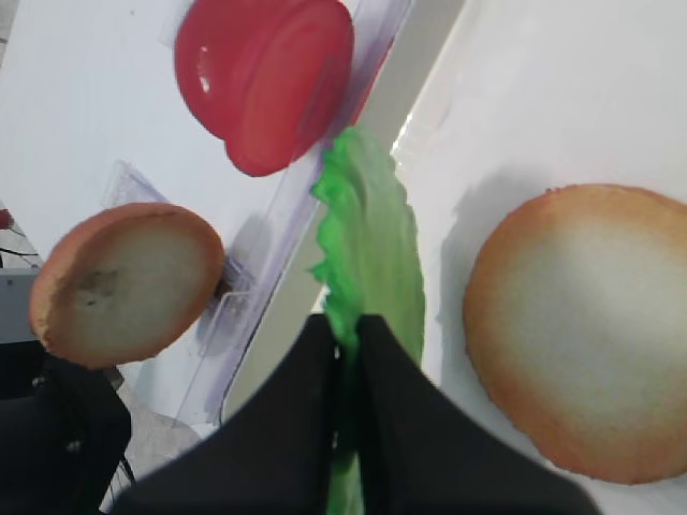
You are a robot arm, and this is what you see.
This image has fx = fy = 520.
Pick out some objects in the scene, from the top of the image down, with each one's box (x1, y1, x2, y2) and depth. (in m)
1. clear plastic holder: [103, 0, 412, 424]; 0.296 m
2. white tray: [395, 0, 687, 515]; 0.214 m
3. red tomato slice: [175, 0, 354, 176]; 0.202 m
4. toy bread bun: [463, 185, 687, 484]; 0.179 m
5. toy bread bun: [30, 203, 224, 368]; 0.255 m

